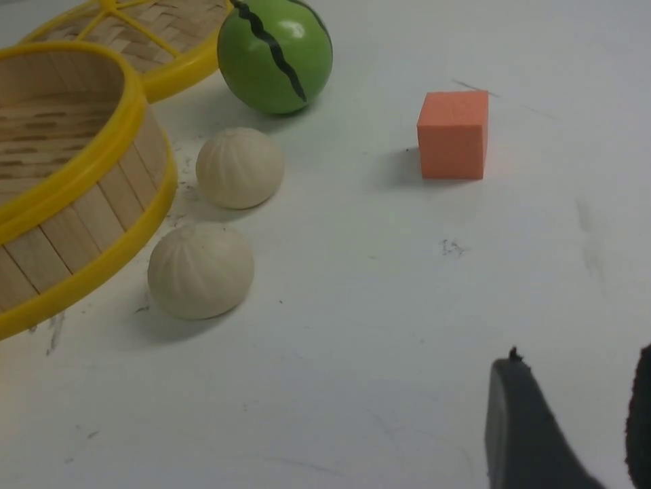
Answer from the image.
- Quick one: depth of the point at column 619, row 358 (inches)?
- Looking through the camera, the point at column 619, row 358 is about 9.4 inches away.
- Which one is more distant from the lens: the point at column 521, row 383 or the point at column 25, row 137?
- From the camera's viewpoint, the farther of the point at column 521, row 383 and the point at column 25, row 137 is the point at column 25, row 137.
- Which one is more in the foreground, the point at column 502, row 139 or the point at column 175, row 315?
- Between the point at column 502, row 139 and the point at column 175, row 315, the one more in the foreground is the point at column 175, row 315.
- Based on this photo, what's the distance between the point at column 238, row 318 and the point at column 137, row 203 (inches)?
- In the real scene, the point at column 238, row 318 and the point at column 137, row 203 are separated by 3.8 inches, point to point.
